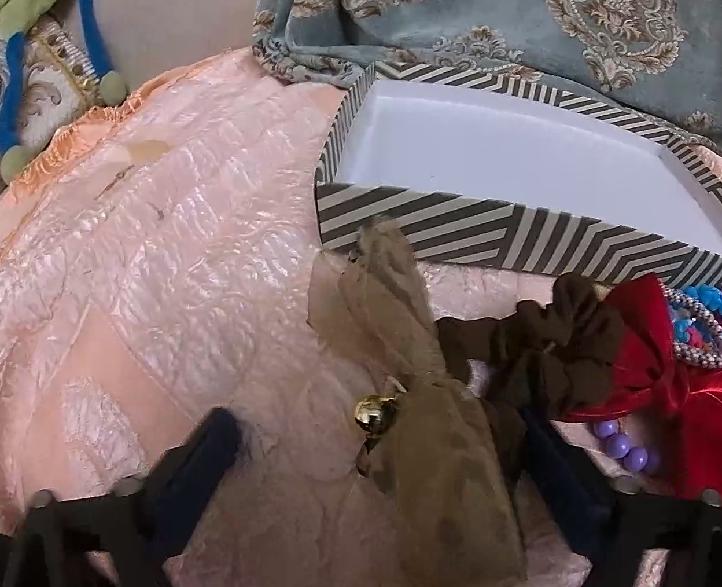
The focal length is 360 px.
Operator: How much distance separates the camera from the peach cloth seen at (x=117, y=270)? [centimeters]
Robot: 13.8 centimeters
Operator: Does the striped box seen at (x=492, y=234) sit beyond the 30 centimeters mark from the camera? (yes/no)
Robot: No
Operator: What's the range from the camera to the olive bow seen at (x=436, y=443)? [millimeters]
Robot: 76 millimeters
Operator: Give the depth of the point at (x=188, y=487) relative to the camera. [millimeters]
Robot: 70 millimeters
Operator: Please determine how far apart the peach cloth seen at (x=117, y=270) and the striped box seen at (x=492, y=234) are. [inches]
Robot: 6.6 inches
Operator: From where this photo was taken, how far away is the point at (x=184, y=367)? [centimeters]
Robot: 12.0 centimeters
